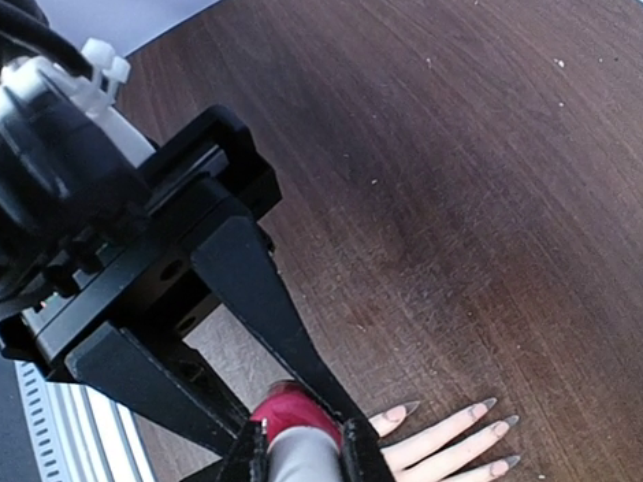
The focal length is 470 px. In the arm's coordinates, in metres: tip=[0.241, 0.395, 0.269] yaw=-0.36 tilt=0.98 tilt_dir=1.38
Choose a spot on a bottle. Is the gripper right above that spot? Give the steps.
Bottle: at (292, 412)
Where the gripper would land: (302, 442)
Offset right in the image ≈ -0.004 m
Offset up in the image ≈ 0.007 m
Image right, in the arm's axes = (cos(yaw), sin(yaw)) = (cos(-0.36), sin(-0.36)) = (0.936, -0.352)
Image up, in the arm's axes = (-sin(yaw), cos(yaw)) = (0.352, 0.936)
Move = offset right * image right + offset up * image up = -0.004 * (0.936, -0.352) + 0.007 * (0.352, 0.936) = (-0.001, 0.008) m
Goal = tip + move = (0.241, 0.395) + (-0.001, 0.008) = (0.240, 0.403) m
Length of the move = sqrt((-0.001)^2 + 0.008^2) = 0.008 m
Lined up (within 0.02 m)? 0.008 < 0.02, so yes
